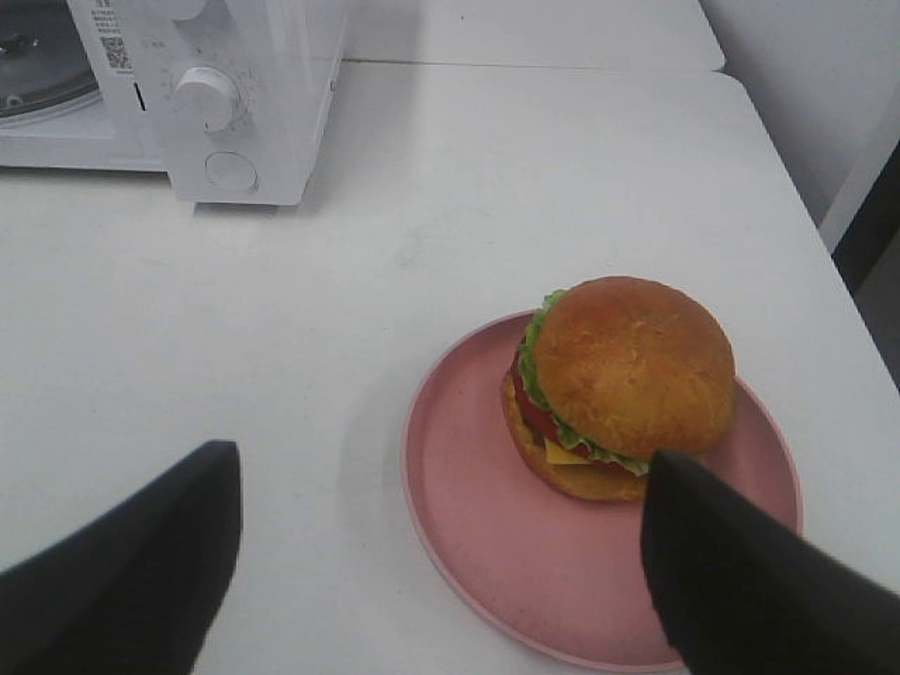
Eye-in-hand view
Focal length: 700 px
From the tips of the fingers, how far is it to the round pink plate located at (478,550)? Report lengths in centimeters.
24.1 centimeters

